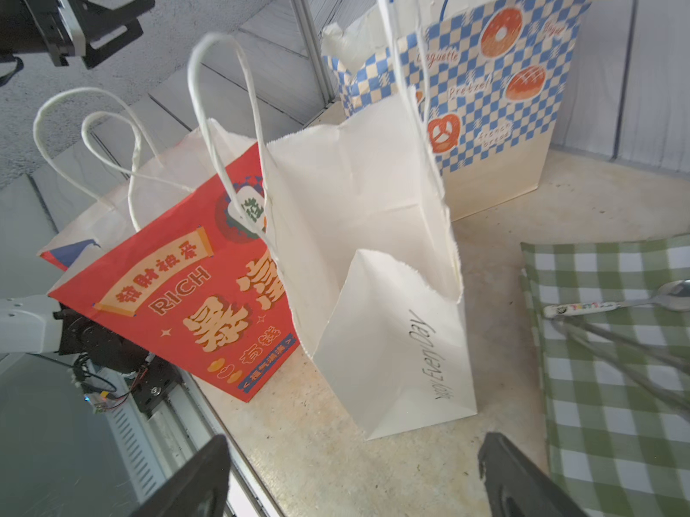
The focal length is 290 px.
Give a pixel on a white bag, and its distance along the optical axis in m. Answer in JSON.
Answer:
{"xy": [376, 269], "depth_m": 0.175}

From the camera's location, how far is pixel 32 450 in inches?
18.83

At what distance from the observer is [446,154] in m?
0.397

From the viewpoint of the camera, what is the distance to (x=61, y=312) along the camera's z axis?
1.267 feet

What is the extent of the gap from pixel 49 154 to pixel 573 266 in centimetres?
86.1

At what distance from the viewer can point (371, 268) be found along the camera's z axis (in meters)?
0.176

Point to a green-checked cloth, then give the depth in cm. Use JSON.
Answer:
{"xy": [642, 362], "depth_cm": 29.4}

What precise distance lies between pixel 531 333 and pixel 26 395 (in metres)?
0.851

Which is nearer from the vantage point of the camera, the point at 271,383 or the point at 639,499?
the point at 639,499

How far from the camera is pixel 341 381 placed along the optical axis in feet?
0.724

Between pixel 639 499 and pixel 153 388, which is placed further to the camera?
pixel 153 388

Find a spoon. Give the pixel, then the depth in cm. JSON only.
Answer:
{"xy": [676, 297], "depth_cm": 30.6}

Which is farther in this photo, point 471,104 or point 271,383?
point 271,383

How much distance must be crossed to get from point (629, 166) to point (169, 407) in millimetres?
800

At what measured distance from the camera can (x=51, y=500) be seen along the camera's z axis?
1.383 feet

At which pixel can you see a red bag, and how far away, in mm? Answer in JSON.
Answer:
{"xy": [201, 296], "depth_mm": 301}

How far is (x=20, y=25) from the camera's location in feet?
0.957

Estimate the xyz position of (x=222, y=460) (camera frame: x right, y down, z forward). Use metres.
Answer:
(-0.037, 0.057, 0.086)

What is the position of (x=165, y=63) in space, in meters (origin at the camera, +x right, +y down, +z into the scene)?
(-0.356, -0.361, 0.620)

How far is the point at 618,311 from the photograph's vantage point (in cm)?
32.5

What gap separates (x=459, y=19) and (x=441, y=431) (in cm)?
40.8
